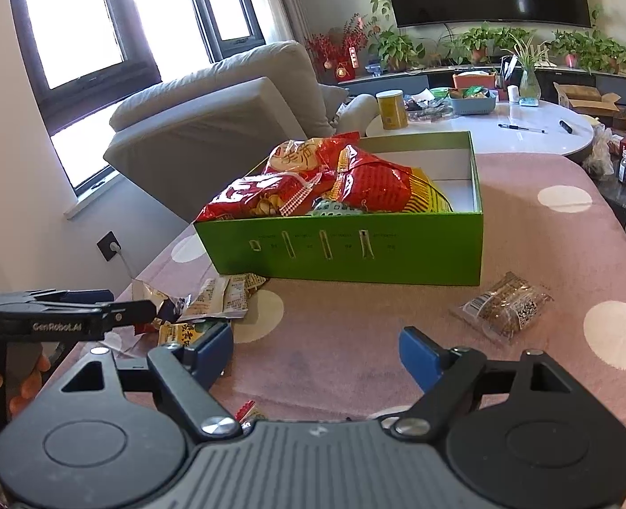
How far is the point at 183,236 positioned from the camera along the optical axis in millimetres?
487

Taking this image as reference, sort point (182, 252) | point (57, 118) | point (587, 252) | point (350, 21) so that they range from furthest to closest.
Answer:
1. point (350, 21)
2. point (57, 118)
3. point (182, 252)
4. point (587, 252)

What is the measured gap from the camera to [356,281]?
29.5 centimetres

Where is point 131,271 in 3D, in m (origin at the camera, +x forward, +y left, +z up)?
(1.186, 0.728, -0.069)

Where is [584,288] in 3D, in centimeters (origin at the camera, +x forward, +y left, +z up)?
(20.4, -22.5, -2.9)

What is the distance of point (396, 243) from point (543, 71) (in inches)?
94.58

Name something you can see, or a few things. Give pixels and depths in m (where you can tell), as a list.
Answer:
- grey sofa (232, 105): 0.580 m
- windows (85, 21)

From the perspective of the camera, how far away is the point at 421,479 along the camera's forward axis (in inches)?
1.67

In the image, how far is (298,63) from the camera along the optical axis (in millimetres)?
632

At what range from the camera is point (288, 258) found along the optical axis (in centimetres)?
30.8

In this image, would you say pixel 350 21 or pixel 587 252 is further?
pixel 350 21

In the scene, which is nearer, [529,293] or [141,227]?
[529,293]

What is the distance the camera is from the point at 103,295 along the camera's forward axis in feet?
0.86

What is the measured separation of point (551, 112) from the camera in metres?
0.83

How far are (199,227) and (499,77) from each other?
128.5 cm

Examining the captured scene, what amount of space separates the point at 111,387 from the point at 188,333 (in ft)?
0.72

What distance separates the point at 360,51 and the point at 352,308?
8.111ft

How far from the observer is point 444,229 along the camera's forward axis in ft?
0.75
